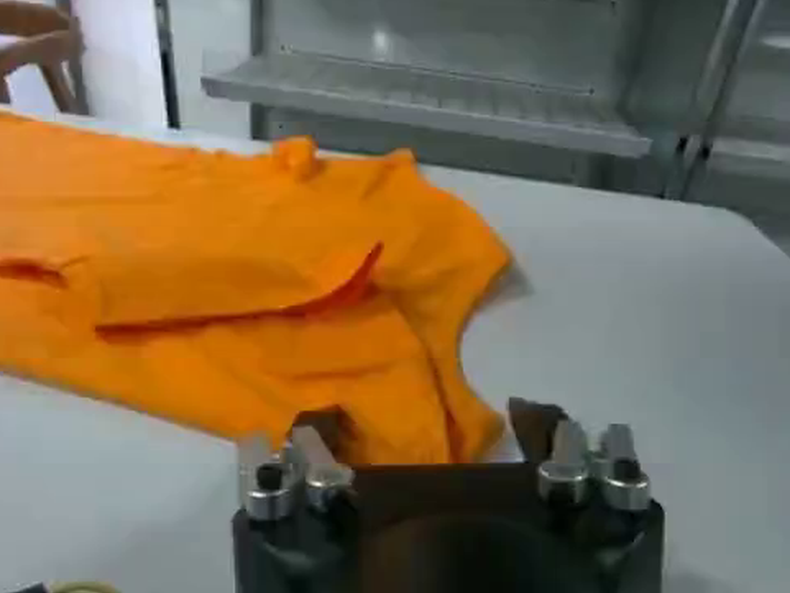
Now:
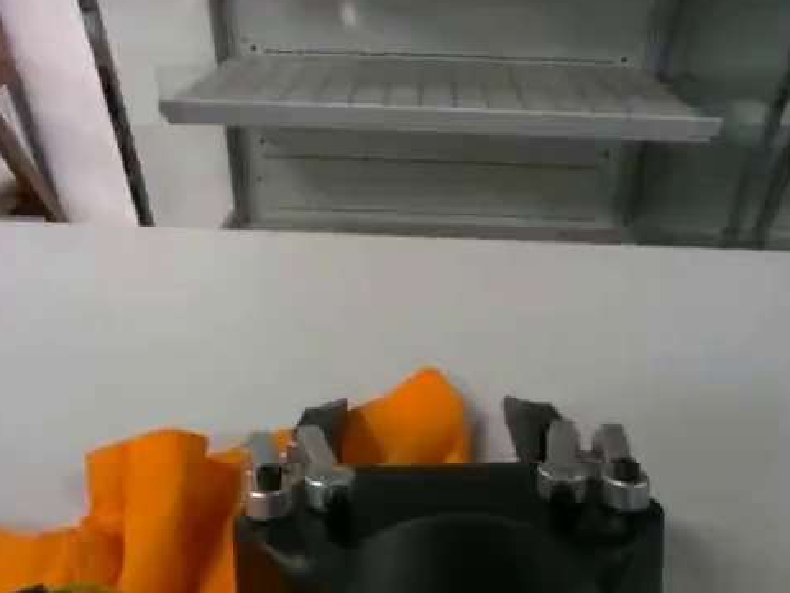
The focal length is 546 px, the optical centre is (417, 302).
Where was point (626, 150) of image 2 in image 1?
[589, 164]
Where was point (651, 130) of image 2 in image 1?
[594, 143]
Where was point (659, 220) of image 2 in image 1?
hidden
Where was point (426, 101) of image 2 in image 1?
[418, 101]
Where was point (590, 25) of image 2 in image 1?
[565, 59]
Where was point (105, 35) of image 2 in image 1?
[170, 19]
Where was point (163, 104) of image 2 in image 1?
[204, 79]
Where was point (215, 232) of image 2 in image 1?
[243, 137]
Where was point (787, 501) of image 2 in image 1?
[522, 261]
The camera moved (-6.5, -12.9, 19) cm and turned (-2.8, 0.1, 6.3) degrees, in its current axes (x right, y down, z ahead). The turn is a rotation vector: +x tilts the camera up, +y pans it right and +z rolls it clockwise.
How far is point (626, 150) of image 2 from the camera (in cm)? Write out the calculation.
In image 1: (589, 164)
Lens distortion: small
Without the rotation = (589, 164) rotated by (2.8, -0.1, -6.3) degrees = (573, 117)
Disparity in x = 573 − 626 = -53 px
Pixels from centre = 573 − 417 = 156 px
Depth = (focal length × move right − pixels from centre × move ahead) / disparity = (546 × (-6.5) − 156 × 19) / (-53) = (-3549 − 2964) / (-53) = -6513 / (-53) = 122.9 cm
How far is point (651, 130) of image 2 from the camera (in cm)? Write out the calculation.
In image 1: (594, 143)
Lens distortion: small
Without the rotation = (594, 143) rotated by (2.8, -0.1, -6.3) degrees = (576, 95)
Disparity in x = 576 − 651 = -75 px
Pixels from centre = 576 − 417 = 159 px
Depth = (focal length × move right − pixels from centre × move ahead) / disparity = (546 × (-6.5) − 159 × 19) / (-75) = (-3549 − 3021) / (-75) = -6570 / (-75) = 87.6 cm
